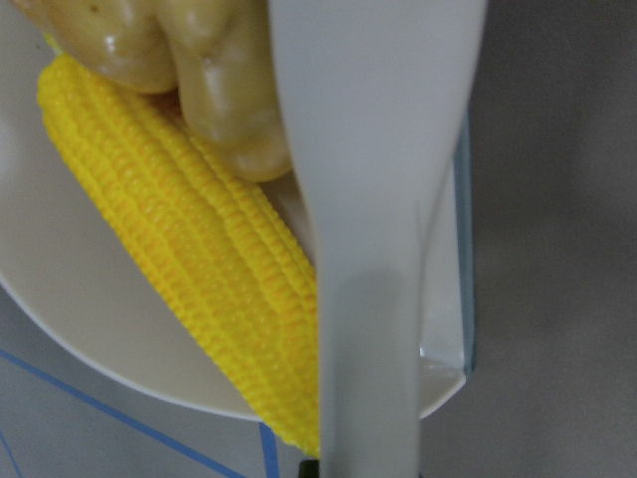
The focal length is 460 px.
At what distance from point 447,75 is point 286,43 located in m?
0.04

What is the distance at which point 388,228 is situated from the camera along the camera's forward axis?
101mm

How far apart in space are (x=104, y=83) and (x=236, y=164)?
5.2cm

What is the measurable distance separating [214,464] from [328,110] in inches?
11.08

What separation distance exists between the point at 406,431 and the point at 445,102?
0.07 metres

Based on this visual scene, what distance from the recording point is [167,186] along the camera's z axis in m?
0.15

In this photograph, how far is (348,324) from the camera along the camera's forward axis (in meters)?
0.10

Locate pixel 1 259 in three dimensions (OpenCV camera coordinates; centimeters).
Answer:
(-12.0, 0.8, 17.3)

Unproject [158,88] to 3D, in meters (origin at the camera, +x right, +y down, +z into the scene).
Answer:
(-0.048, -0.045, 0.138)

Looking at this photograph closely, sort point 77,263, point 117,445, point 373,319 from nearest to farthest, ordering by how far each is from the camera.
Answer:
1. point 373,319
2. point 77,263
3. point 117,445

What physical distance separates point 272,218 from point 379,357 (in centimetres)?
7.1

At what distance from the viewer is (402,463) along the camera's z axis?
99 millimetres

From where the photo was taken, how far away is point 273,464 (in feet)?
0.89

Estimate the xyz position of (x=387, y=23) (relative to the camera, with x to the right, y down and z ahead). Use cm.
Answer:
(1.4, -4.6, 9.8)

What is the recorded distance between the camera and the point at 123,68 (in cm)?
12.9

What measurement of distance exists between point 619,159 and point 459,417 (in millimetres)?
117

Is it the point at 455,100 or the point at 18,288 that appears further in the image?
the point at 18,288

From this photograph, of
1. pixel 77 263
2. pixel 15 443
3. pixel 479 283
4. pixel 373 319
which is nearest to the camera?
pixel 373 319

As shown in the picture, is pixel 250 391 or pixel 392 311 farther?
pixel 250 391

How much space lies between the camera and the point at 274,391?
148 millimetres

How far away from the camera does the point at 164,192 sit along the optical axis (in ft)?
0.48

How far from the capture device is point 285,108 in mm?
104

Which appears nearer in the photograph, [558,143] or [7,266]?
[558,143]
